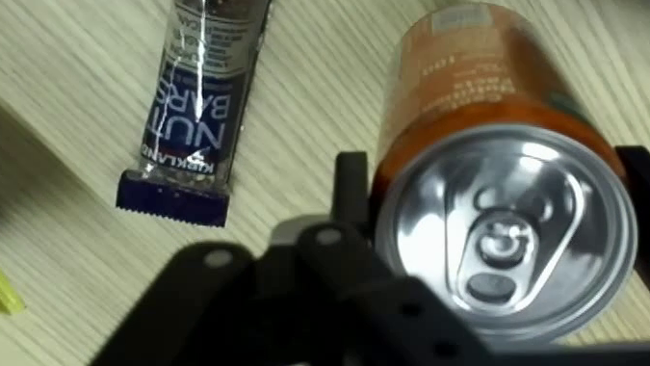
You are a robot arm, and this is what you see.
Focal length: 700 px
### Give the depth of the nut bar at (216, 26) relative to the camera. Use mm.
The distance between the lens and the nut bar at (216, 26) is 250 mm.

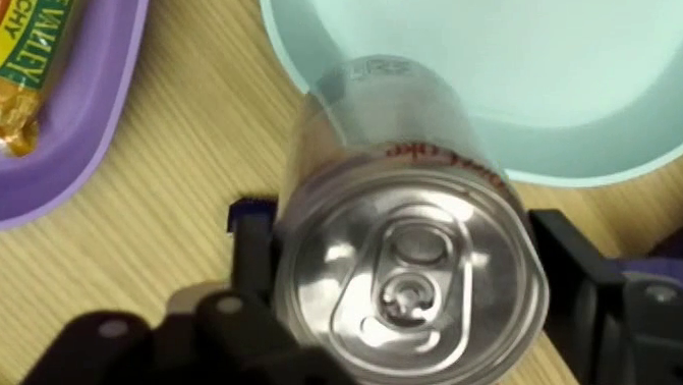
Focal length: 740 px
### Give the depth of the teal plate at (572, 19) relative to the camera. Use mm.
The distance between the lens and the teal plate at (572, 19) is 297 mm.

